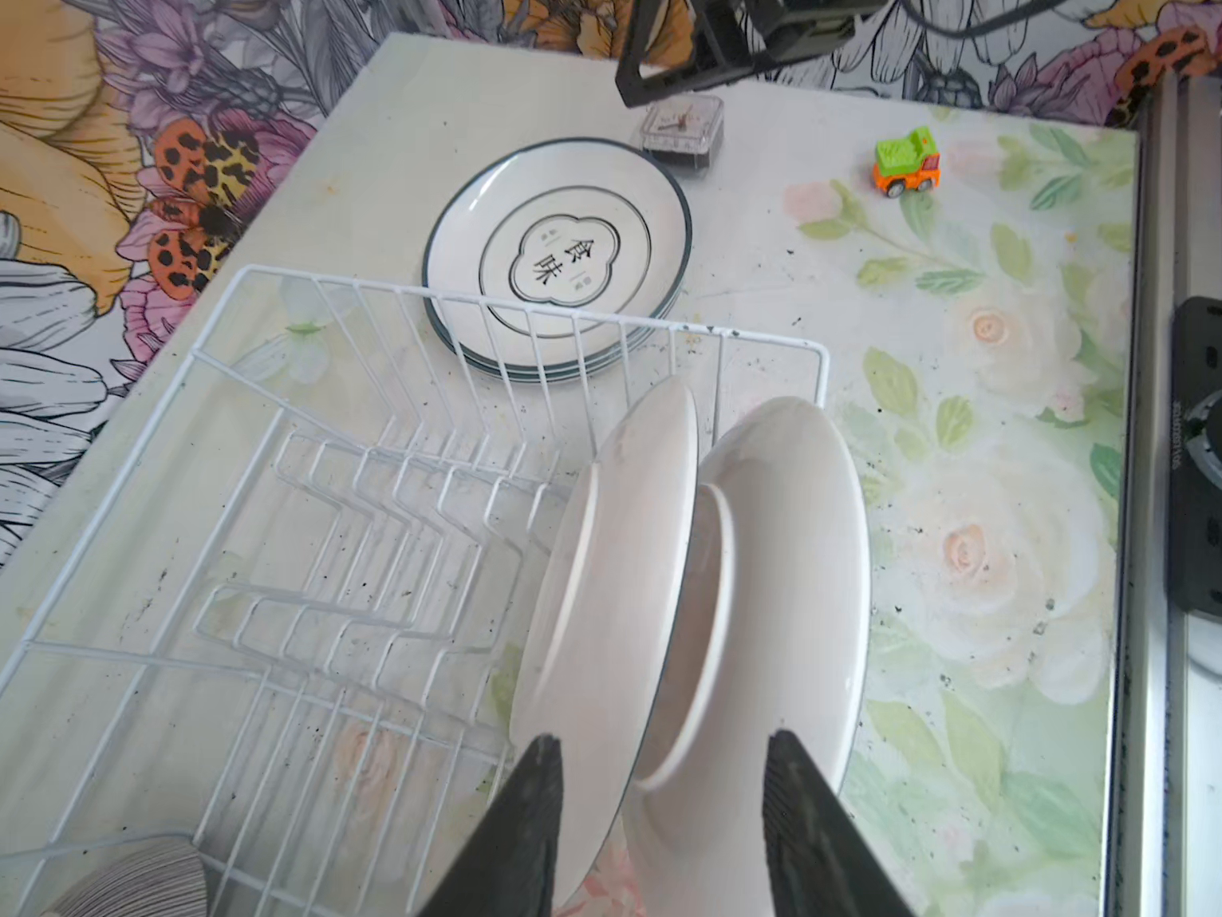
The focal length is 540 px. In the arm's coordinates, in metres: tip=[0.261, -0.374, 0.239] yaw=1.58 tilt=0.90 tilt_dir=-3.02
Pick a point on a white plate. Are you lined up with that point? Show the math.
White plate: at (766, 666)
Where the gripper would land if lowered vertically: (695, 750)
Offset right in the picture ≈ 0.023 m
Offset up in the picture ≈ 0.021 m
Picture right, in the arm's axes = (cos(yaw), sin(yaw)) = (cos(1.58), sin(1.58)) = (-0.009, 1.000)
Picture up, in the arm's axes = (-sin(yaw), cos(yaw)) = (-1.000, -0.009)
Move = offset right × picture right + offset up × picture up = 0.023 × (-0.009, 1.000) + 0.021 × (-1.000, -0.009) = (-0.021, 0.023) m
Target = tip + move = (0.261, -0.374) + (-0.021, 0.023) = (0.240, -0.351) m
Distance to move = √((-0.021)² + 0.023²) = 0.031 m
Lined up (within 0.02 m)? 0.031 ≥ 0.02, so no
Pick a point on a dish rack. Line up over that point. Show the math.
Dish rack: at (250, 689)
Where the gripper would land if lowered vertically: (695, 750)
Offset right in the picture ≈ -0.286 m
Offset up in the picture ≈ 0.026 m
Picture right, in the arm's axes = (cos(yaw), sin(yaw)) = (cos(1.58), sin(1.58)) = (-0.009, 1.000)
Picture up, in the arm's axes = (-sin(yaw), cos(yaw)) = (-1.000, -0.009)
Move = offset right × picture right + offset up × picture up = -0.286 × (-0.009, 1.000) + 0.026 × (-1.000, -0.009) = (-0.023, -0.286) m
Target = tip + move = (0.261, -0.374) + (-0.023, -0.286) = (0.238, -0.660) m
Distance to move = √((-0.023)² + (-0.286)²) = 0.287 m
Lined up before the move (within 0.02 m)? 0.287 ≥ 0.02, so no
